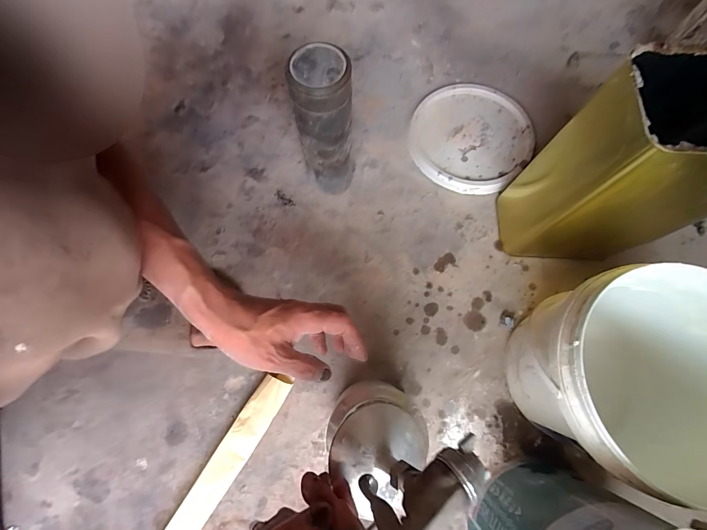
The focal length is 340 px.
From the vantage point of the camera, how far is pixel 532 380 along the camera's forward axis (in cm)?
38.3

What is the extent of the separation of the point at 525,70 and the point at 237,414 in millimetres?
752

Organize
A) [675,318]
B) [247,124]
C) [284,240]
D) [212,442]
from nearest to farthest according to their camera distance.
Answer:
1. [675,318]
2. [212,442]
3. [284,240]
4. [247,124]

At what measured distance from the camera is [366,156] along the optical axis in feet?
1.804

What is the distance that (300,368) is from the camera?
0.300 metres

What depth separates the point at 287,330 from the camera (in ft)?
0.965

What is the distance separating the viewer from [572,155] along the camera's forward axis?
407 millimetres

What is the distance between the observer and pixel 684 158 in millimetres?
268

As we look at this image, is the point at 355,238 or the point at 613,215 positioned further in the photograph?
the point at 355,238

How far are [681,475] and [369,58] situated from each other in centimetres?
72.5

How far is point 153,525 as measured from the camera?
1.371 ft

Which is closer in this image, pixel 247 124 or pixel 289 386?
pixel 289 386

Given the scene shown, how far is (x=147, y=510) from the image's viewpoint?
1.388ft

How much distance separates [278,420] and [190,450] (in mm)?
118

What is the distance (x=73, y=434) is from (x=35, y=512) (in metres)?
0.095

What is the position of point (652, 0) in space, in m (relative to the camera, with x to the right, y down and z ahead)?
(0.589, -0.521, 0.669)

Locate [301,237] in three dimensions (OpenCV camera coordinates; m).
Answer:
(-0.080, -0.043, 0.521)

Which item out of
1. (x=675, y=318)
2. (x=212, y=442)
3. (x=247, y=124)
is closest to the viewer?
(x=675, y=318)

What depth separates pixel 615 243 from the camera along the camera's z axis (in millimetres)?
447

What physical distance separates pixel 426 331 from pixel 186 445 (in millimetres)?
353

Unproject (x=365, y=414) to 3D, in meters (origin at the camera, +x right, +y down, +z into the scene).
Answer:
(0.010, 0.128, 0.289)

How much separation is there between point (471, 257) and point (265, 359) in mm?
347

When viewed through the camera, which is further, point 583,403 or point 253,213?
point 253,213
